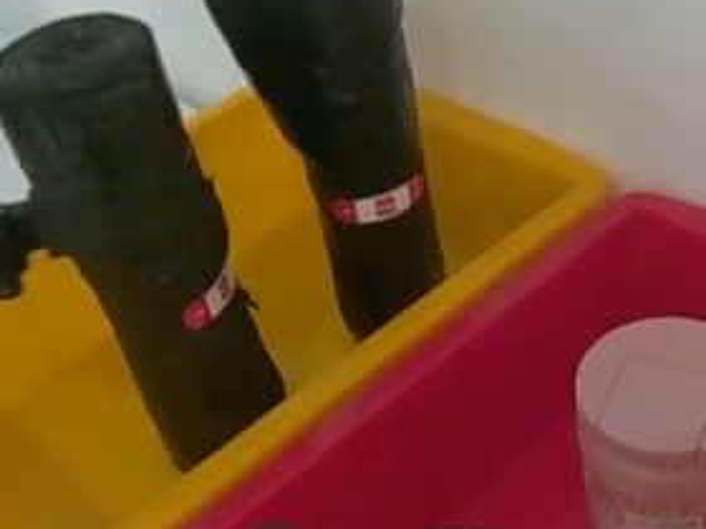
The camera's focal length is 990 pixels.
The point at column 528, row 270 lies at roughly 31.7 centimetres from the camera.
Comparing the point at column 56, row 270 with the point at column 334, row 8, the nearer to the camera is the point at column 334, row 8.
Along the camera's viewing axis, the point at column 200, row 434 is 34.5 centimetres out.
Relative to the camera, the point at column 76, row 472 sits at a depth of 38.2 centimetres.
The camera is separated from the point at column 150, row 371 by 33.2 centimetres.
